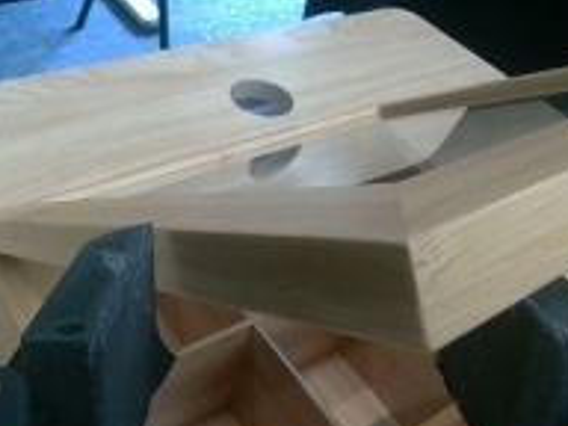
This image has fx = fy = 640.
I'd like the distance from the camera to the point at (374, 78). 56.2 centimeters
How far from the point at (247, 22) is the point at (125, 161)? 151.4 centimeters
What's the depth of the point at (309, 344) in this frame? 32.8 centimeters
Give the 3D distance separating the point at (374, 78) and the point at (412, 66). 5.3 centimeters
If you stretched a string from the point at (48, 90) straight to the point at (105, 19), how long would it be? 133.7 centimeters
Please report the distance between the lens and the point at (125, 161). 41.5 centimeters
